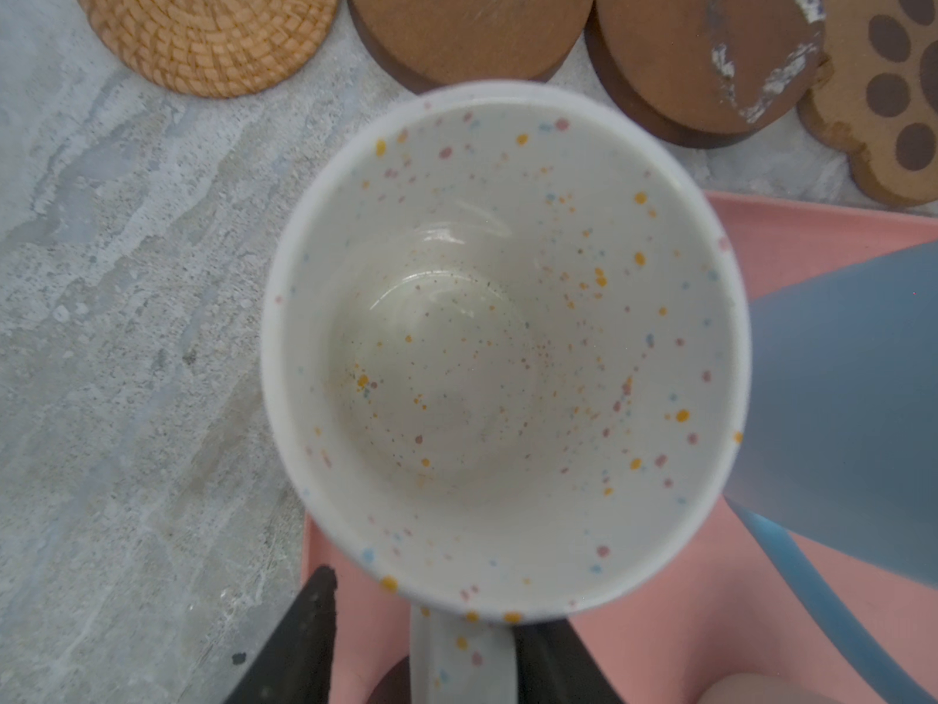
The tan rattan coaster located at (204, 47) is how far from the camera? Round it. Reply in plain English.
Its depth is about 6 inches.
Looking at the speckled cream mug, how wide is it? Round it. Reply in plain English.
Best guess: 3 inches.
